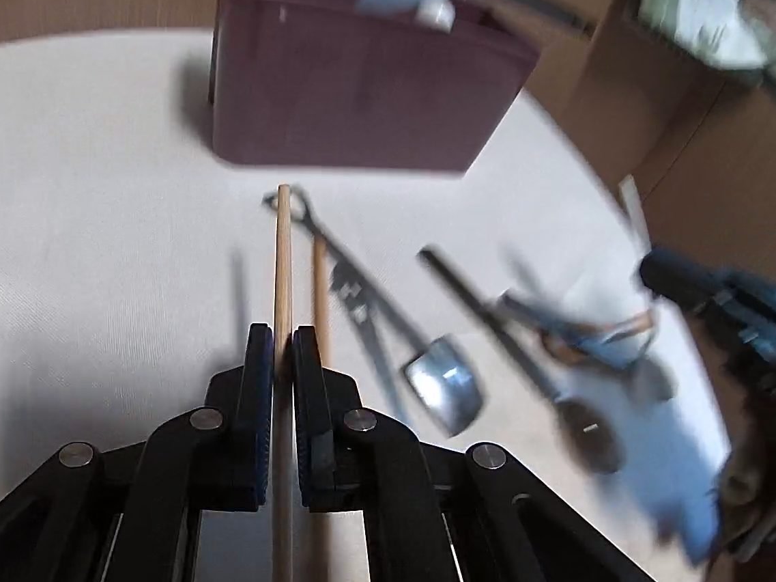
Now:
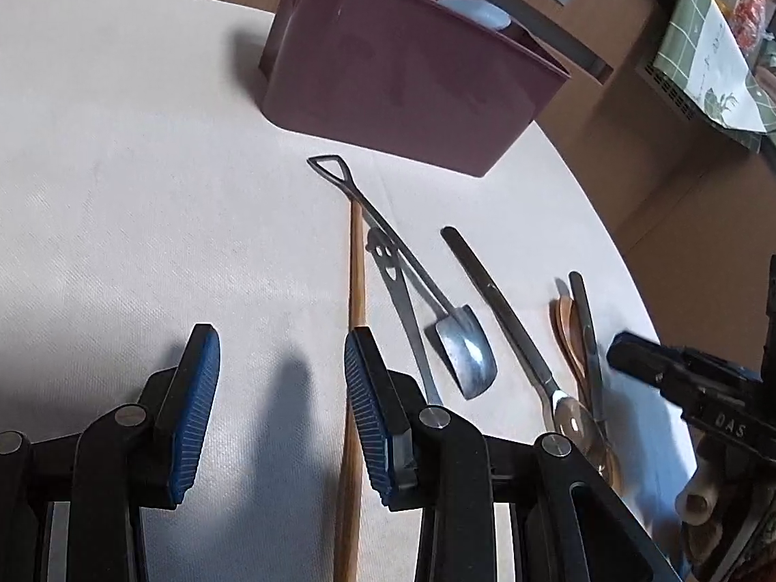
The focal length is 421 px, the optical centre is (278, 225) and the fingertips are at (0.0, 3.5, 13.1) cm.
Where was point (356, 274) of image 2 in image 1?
[320, 320]
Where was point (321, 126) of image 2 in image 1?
[279, 154]
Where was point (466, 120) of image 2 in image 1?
[436, 117]
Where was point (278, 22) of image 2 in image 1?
[215, 54]
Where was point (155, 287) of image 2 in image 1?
[113, 368]
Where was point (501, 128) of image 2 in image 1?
[477, 117]
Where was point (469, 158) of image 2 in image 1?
[447, 155]
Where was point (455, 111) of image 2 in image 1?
[422, 111]
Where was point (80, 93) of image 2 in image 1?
[29, 167]
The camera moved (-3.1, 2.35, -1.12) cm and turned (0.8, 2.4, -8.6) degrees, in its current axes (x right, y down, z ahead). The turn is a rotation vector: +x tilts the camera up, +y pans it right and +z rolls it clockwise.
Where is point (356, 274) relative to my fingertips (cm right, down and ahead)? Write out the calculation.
Same point in image 1: (320, 320)
Lens distortion: small
Corrected for the turn = (320, 320) rotated by (-0.8, -2.4, 8.6) degrees = (287, 330)
Shift in x = 287 - 356 = -69 px
Pixels from centre = 287 - 278 = 9 px
Depth = (focal length * move right - pixels from centre * move ahead) / shift = (421 * (-3.1) - 9 * (-1.12)) / (-69) = (-1305.1 - (-10.08)) / (-69) = -1295.02 / (-69) = 18.8 cm
Right of the camera = (x - centre x) * depth / focal length = (356 - 278) * 18.8 / 421 = 3.5 cm
Down from the camera = (y - centre y) * depth / focal length = (274 - 225) * 18.8 / 421 = 2.2 cm
Offset = (right, down, depth) - fingertips = (3.5, 2.2, 18.8) - (0.0, 3.5, 13.1) = (3.5, -1.3, 5.7) cm
Would closing now pinch that exact spot? no
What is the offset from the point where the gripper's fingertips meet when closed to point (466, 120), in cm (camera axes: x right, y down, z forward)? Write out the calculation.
Same point in image 1: (436, 117)
Lens distortion: too large to triangulate
Depth by eye: about 24.4 cm
Right of the camera: about 12.0 cm
Down from the camera: about -6.7 cm
Offset = (right, down, depth) - fingertips = (12.0, -6.7, 24.4) - (0.0, 3.5, 13.1) = (12.0, -10.2, 11.3) cm
Would closing now pinch that exact spot? no
